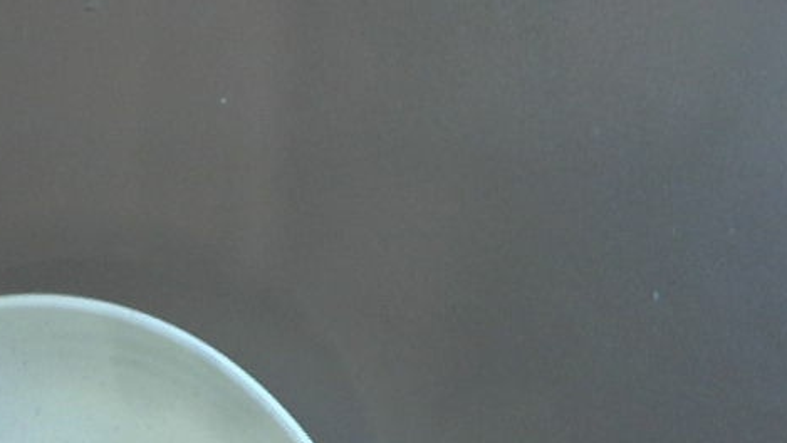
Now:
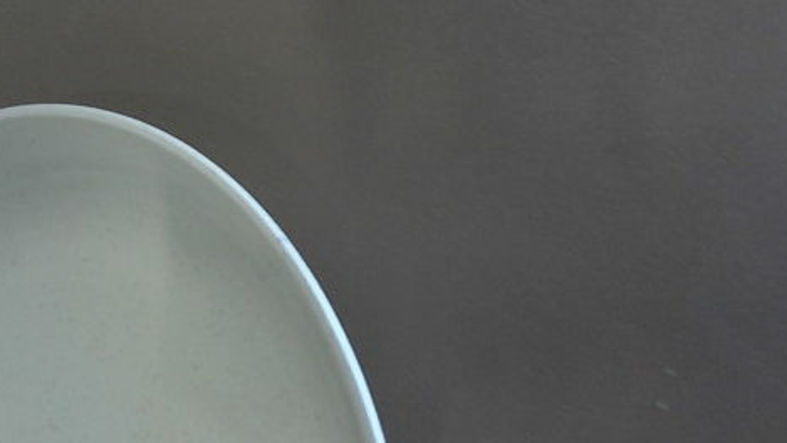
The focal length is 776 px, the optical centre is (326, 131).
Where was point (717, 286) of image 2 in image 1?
[443, 437]
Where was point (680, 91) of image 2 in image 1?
[429, 264]
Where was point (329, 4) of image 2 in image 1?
[146, 153]
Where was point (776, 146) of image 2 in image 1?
[499, 319]
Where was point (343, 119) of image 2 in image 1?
[150, 263]
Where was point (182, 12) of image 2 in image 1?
[13, 146]
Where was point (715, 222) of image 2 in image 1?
[446, 381]
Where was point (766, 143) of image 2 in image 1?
[491, 316]
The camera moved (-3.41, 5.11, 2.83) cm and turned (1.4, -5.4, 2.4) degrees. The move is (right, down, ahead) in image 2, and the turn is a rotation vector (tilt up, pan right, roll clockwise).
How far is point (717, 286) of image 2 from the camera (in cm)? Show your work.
In image 1: (443, 437)
Lens distortion: small
With the camera's turn undone = (443, 437) rotated by (-1.4, 5.4, -2.4) degrees = (534, 459)
Parallax in x = 534 - 717 = -183 px
Pixels from centre = 534 - 326 = 208 px
Depth = (focal length * move right - pixels from centre * move ahead) / parallax = (776 * (-3.41) - 208 * 2.83) / (-183) = (-2646.16 - 588.64) / (-183) = -3234.8 / (-183) = 17.7 cm
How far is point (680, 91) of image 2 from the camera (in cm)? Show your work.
In image 1: (429, 264)
Lens distortion: small
With the camera's turn undone = (429, 264) rotated by (-1.4, 5.4, -2.4) degrees = (511, 280)
Parallax in y = 280 - 91 = 189 px
Pixels from centre = 280 - 131 = 149 px
Depth = (focal length * move down - pixels from centre * move ahead) / parallax = (776 * 5.11 - 149 * 2.83) / 189 = (3965.36 - 421.67) / 189 = 3543.69 / 189 = 18.7 cm
